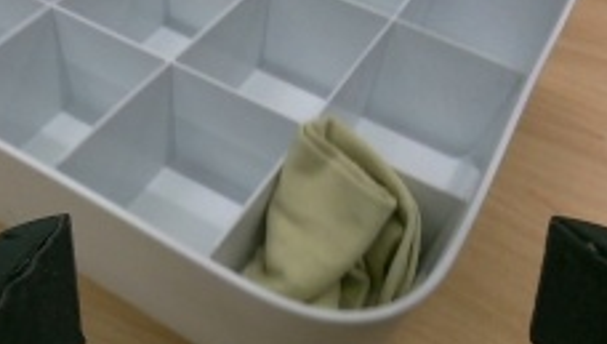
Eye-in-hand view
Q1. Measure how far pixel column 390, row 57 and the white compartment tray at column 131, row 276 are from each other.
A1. 15.5 cm

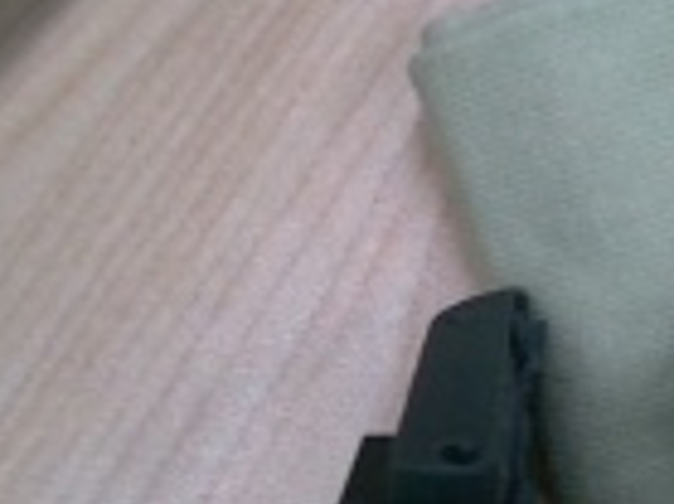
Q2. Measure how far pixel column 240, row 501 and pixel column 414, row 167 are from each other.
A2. 4.2 cm

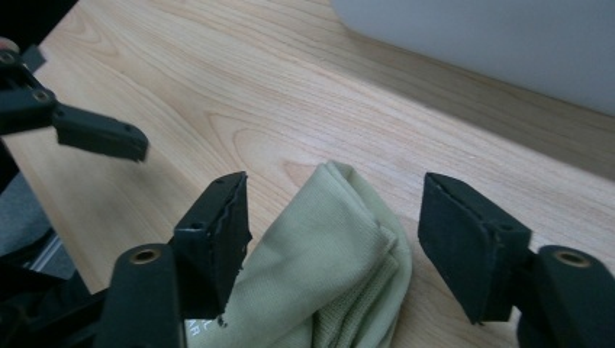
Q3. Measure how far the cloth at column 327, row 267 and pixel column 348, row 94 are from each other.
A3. 10.4 cm

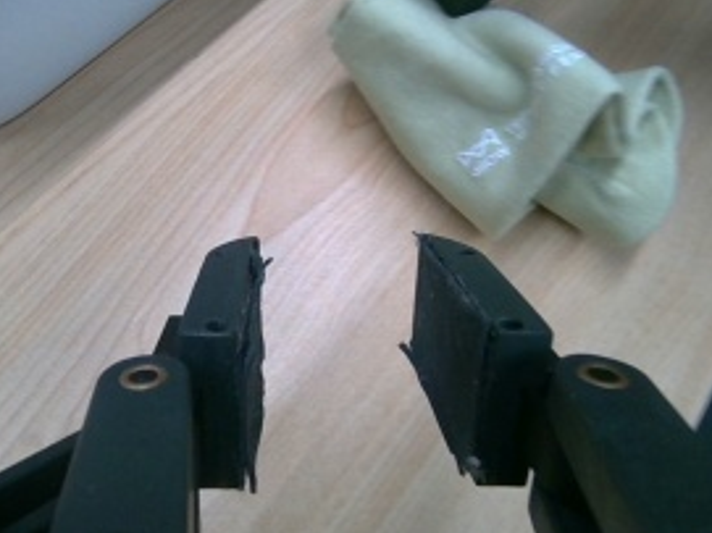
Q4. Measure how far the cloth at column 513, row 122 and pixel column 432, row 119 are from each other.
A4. 2.3 cm

